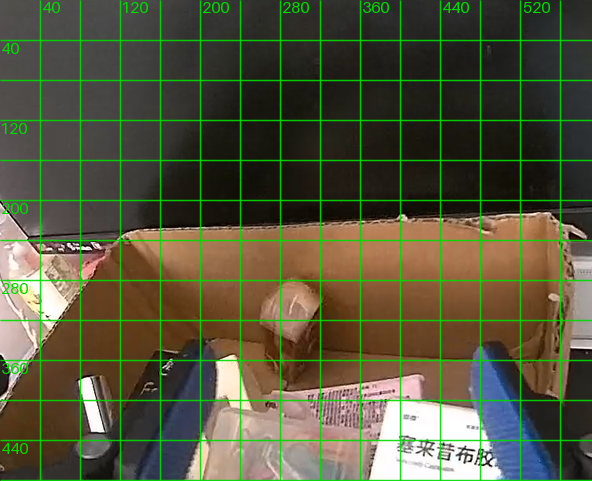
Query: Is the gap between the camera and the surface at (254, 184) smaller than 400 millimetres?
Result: yes
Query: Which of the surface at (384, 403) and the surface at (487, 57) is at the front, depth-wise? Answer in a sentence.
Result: In this photo, of the surface at (384, 403) and the surface at (487, 57), the one closer to the camera is the surface at (487, 57).
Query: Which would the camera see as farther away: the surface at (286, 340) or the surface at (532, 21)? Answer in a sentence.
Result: Comparing how far the surface at (286, 340) and the surface at (532, 21) are from the camera, the farther is the surface at (286, 340).
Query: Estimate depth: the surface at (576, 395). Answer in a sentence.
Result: The distance from the camera to the surface at (576, 395) is 211 millimetres.
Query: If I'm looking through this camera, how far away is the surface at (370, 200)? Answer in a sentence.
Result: The surface at (370, 200) has a depth from the camera of 203 millimetres.
